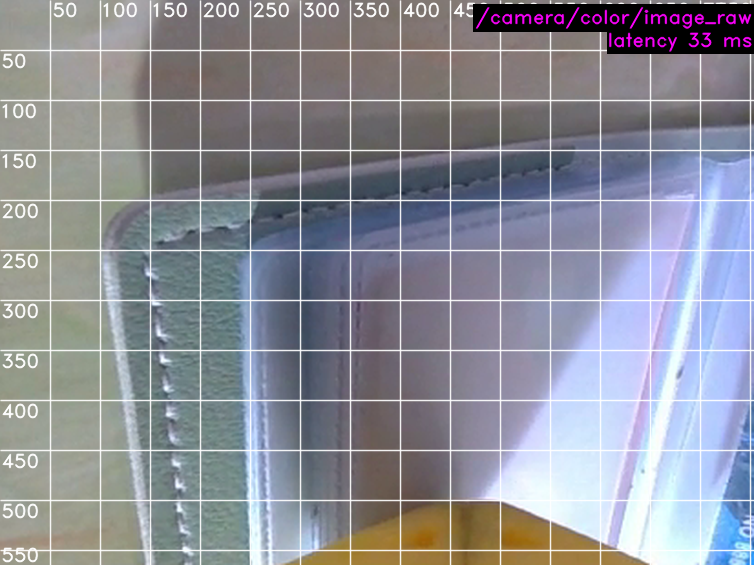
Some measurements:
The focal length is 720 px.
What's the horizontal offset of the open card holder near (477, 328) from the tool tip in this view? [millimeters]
right by 1 millimeter
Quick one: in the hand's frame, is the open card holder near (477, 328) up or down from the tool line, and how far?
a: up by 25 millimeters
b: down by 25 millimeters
a
